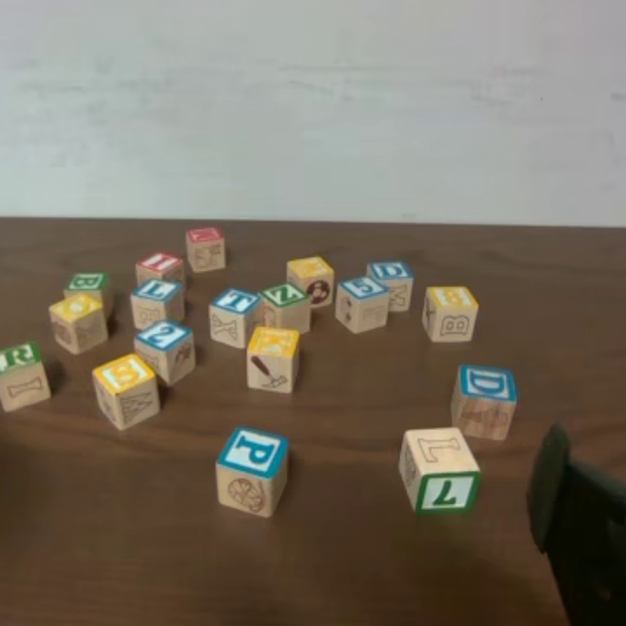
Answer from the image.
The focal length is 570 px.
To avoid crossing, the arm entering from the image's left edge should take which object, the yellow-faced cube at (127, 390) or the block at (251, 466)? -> The yellow-faced cube.
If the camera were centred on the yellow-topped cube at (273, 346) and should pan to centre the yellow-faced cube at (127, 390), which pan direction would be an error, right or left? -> Right.
